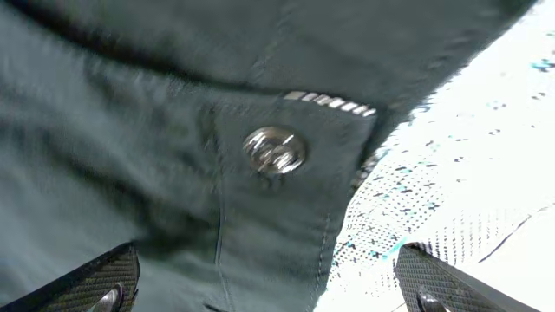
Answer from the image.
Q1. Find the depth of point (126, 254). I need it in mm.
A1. Around 86 millimeters.

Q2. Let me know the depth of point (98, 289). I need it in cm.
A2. Around 7.2 centimeters.

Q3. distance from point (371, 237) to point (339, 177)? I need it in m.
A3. Around 0.025 meters.

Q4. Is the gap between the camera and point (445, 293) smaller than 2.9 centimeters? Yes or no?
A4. No.

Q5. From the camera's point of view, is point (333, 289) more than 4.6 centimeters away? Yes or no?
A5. Yes.

